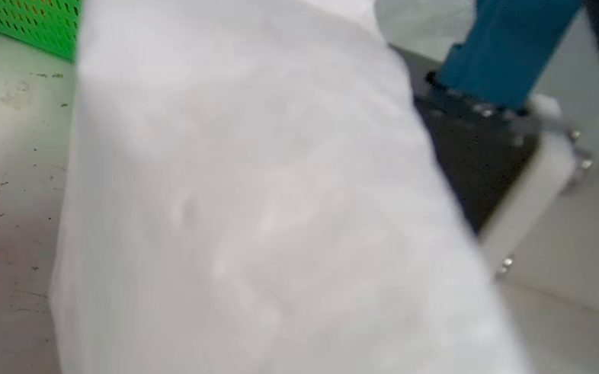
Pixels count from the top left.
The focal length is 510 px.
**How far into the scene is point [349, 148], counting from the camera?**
2.1 inches.

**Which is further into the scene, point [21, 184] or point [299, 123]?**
Point [21, 184].

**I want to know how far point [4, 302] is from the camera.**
10.6 inches.

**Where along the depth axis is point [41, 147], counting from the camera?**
13.7 inches.

